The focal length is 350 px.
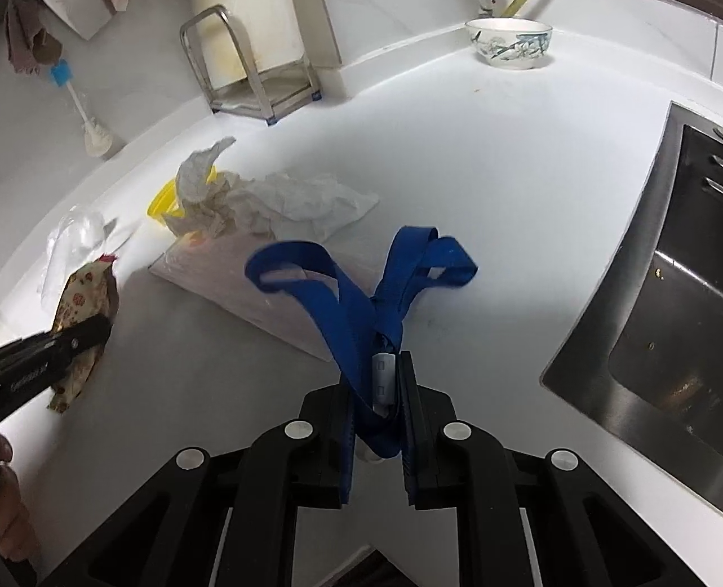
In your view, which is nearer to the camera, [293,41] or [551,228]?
[551,228]

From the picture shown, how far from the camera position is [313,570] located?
0.342ft

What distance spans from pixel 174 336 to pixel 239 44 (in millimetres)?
306

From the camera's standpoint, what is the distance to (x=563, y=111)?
26.1 cm

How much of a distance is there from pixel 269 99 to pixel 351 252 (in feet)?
0.90

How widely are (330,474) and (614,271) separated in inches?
6.83

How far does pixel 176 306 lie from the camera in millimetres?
214

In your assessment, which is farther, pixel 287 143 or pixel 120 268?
pixel 287 143

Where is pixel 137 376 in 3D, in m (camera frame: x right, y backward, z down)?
(-0.144, -0.185, 0.054)

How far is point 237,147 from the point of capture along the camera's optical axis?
0.36 m

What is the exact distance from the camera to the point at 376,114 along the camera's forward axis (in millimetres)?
319

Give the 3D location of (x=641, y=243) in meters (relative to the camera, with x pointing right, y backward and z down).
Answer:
(0.167, -0.156, -0.029)

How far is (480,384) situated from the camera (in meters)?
0.14

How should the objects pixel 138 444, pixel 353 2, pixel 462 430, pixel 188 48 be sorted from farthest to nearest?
pixel 188 48 → pixel 353 2 → pixel 138 444 → pixel 462 430

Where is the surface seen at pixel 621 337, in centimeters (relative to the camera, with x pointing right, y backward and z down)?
(12.3, -13.0, 2.2)

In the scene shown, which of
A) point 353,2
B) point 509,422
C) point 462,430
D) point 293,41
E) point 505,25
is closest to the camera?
point 462,430

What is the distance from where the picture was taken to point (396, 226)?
0.684ft

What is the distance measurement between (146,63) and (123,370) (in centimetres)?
48.1

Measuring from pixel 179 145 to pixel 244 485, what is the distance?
528 mm

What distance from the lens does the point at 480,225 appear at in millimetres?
193

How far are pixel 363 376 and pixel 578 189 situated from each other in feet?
0.64

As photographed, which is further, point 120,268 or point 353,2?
point 353,2

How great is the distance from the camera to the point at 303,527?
4.61 inches
